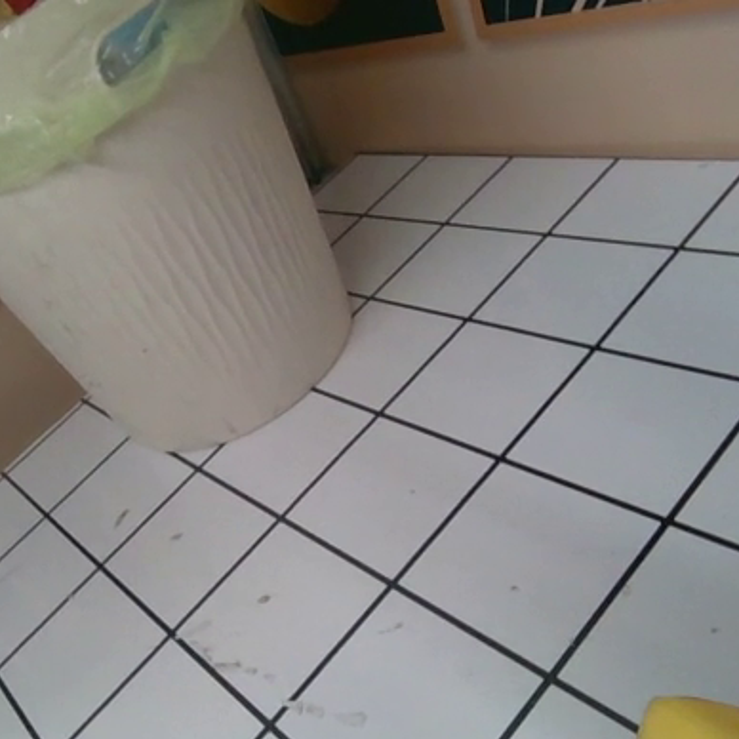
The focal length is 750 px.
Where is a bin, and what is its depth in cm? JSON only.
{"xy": [168, 261], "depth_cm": 45.7}
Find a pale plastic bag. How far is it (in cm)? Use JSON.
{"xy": [19, 105], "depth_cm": 37.6}
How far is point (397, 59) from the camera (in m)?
0.681
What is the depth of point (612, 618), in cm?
34.7
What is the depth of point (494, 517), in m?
0.415
